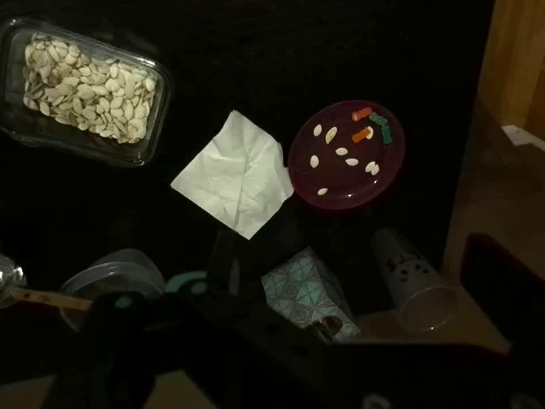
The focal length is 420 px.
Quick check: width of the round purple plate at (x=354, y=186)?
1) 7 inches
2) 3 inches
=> 1
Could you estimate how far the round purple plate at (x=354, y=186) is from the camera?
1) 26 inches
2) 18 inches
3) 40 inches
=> 1
